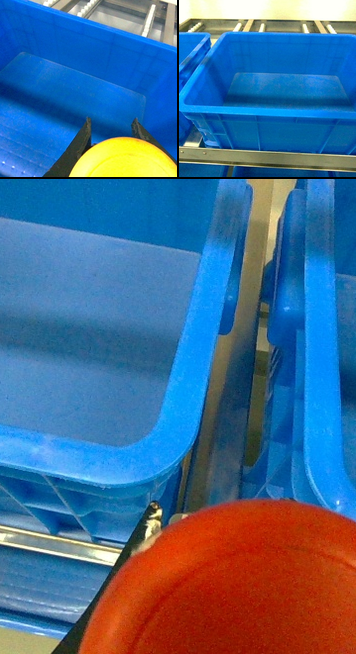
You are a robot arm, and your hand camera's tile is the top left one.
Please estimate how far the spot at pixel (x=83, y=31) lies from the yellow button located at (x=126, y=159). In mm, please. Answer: About 299 millimeters
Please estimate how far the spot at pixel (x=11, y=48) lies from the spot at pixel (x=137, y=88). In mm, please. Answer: About 364 millimeters
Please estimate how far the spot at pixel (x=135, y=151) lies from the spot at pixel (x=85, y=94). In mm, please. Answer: About 326 millimeters
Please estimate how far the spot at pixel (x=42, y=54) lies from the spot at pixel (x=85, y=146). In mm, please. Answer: About 403 millimeters
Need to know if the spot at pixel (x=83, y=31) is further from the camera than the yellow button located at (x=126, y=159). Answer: Yes
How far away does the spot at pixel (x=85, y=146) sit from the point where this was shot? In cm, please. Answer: About 7.5 centimeters
